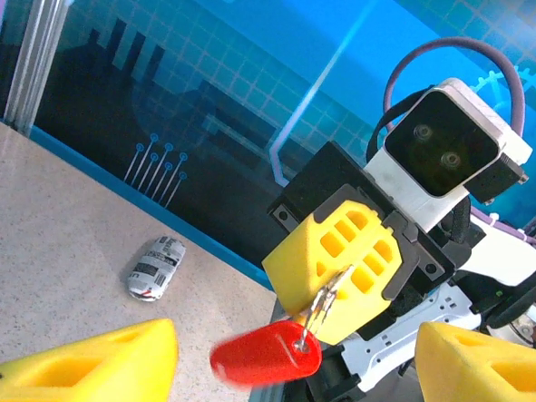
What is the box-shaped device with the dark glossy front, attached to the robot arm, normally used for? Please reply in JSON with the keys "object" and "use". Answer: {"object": "camera", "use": "capturing images so the robot can see what it is working on"}
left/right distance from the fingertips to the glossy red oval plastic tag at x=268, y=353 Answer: left 0.9 centimeters
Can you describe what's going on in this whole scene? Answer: A robot arm with yellow gripper fingers reaches in from the right, with a shiny red tag hanging from its grip by metal rings. Below is a pale speckled surface with a small white and grey printed packet or can lying on it. Behind it is a blue panel decorated with dark silhouettes and circuit-like lines, and two more yellow fingers poke in at the bottom edge.
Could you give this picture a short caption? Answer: A robot gripper with yellow fingers holds a red tag on a metal ring above a speckled surface.
